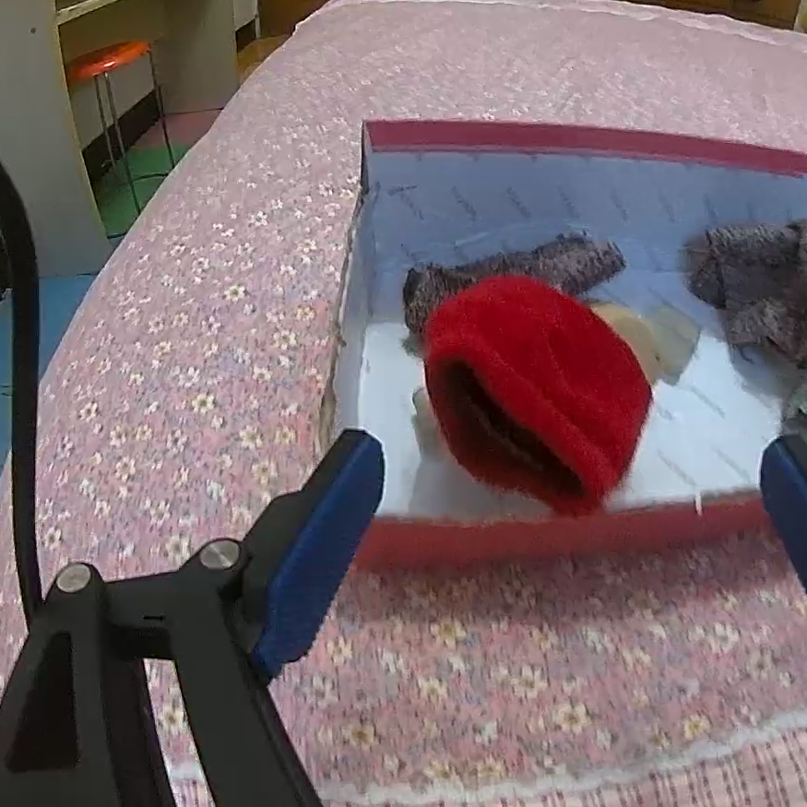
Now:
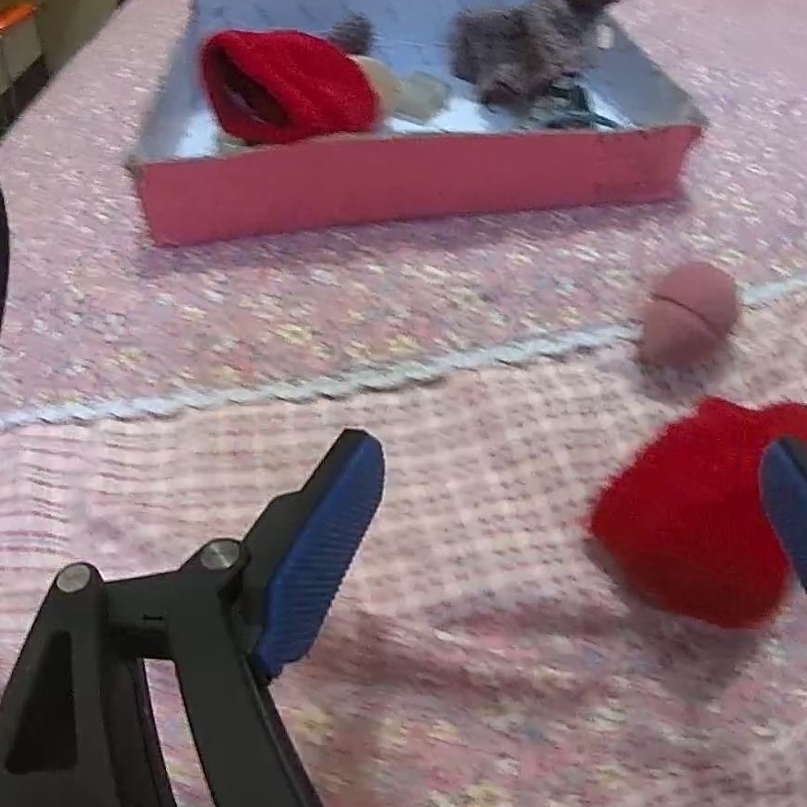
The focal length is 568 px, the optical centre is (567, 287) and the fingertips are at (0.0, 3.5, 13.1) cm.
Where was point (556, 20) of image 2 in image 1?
out of view
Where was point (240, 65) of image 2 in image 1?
[498, 398]
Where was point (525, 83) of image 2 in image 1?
[796, 343]
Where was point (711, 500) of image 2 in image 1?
out of view
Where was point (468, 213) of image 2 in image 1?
[745, 532]
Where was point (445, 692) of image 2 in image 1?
out of view
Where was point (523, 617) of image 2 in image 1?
out of view
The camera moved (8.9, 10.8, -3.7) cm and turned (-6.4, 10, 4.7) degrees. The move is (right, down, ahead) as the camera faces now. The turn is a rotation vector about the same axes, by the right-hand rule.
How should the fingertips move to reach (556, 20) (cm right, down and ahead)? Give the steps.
In image 1: out of view, so can't triangulate
Estimated depth ≈ 30.7 cm
Right of the camera ≈ -0.6 cm
Down from the camera ≈ -15.6 cm
Offset = (right, down, depth) - fingertips = (-0.6, -15.6, 30.7) - (0.0, 3.5, 13.1) = (-0.6, -19.1, 17.6) cm
Between the fingers? no
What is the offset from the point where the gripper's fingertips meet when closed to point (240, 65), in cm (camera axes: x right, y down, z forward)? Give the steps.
In image 1: (498, 398)
Lens distortion: too large to triangulate
Estimated depth ≈ 19.3 cm
Right of the camera ≈ -13.5 cm
Down from the camera ≈ -9.1 cm
Offset = (right, down, depth) - fingertips = (-13.5, -9.1, 19.3) - (0.0, 3.5, 13.1) = (-13.5, -12.6, 6.2) cm
Between the fingers? no
